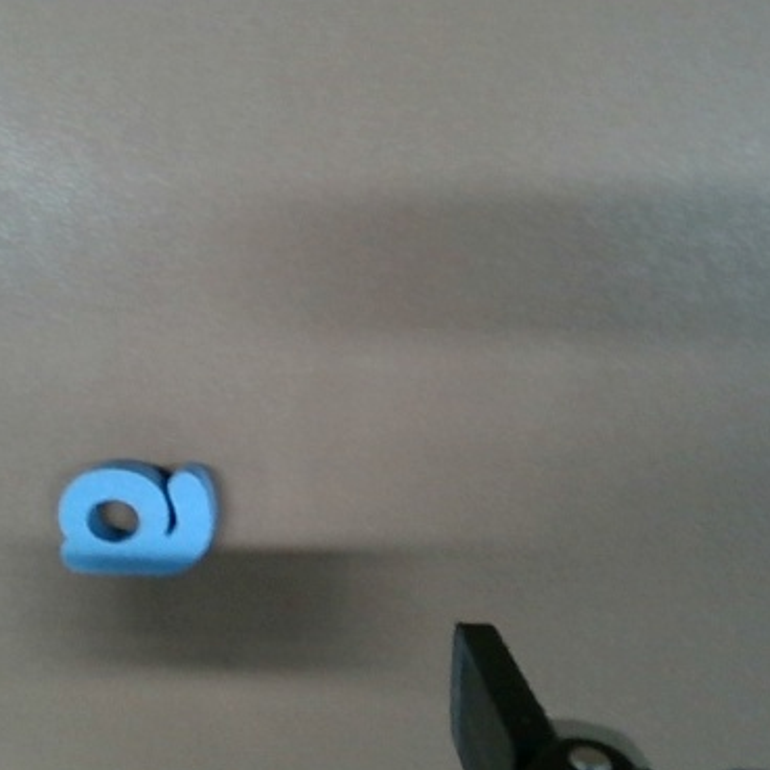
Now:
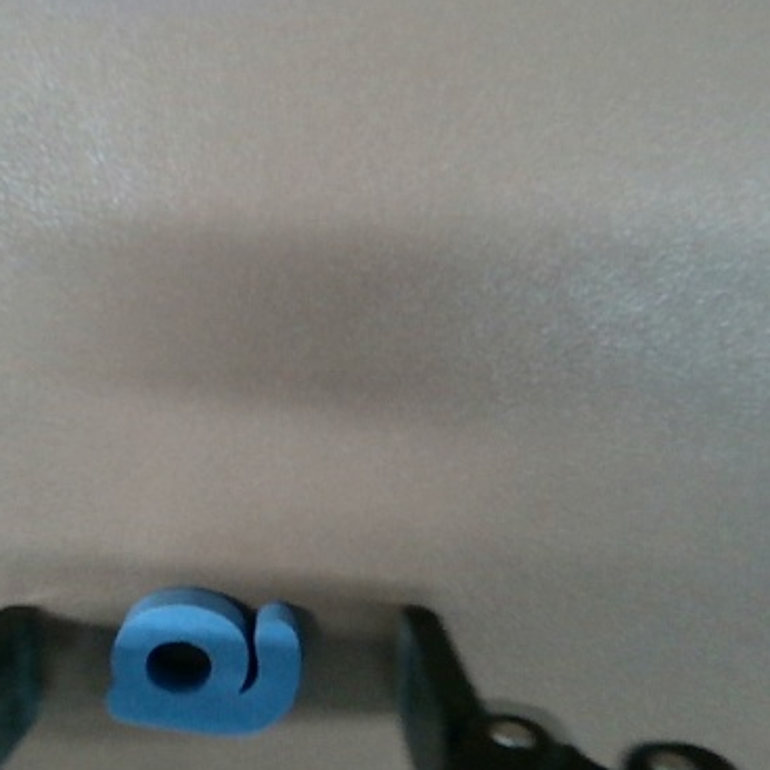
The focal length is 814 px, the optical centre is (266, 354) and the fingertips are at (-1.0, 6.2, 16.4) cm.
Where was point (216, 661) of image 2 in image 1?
[142, 514]
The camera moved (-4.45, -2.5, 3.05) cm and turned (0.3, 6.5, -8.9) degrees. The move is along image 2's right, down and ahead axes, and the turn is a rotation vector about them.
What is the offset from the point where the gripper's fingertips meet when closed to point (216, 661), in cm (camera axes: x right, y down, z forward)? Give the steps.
In image 1: (142, 514)
Lens distortion: small
With the camera's turn undone = (142, 514) rotated by (-0.3, -6.5, 8.9) degrees = (21, 494)
Disparity in x = 21 - 216 = -195 px
Pixels from centre = 21 - 266 = -245 px
Depth = (focal length · move right - pixels from centre · move ahead) / disparity = (814 · (-4.45) - (-245) · 3.05) / (-195) = (-3622.3 - (-747.25)) / (-195) = -2875.05 / (-195) = 14.7 cm
Right of the camera = (x - centre x) · depth / focal length = (216 - 266) · 14.7 / 814 = -0.9 cm
Down from the camera = (y - centre y) · depth / focal length = (661 - 354) · 14.7 / 814 = 5.5 cm
Offset = (right, down, depth) - fingertips = (-0.9, 5.5, 14.7) - (-1.0, 6.2, 16.4) = (0.1, -0.7, -1.7) cm
Is that point where the fingertips would close? yes
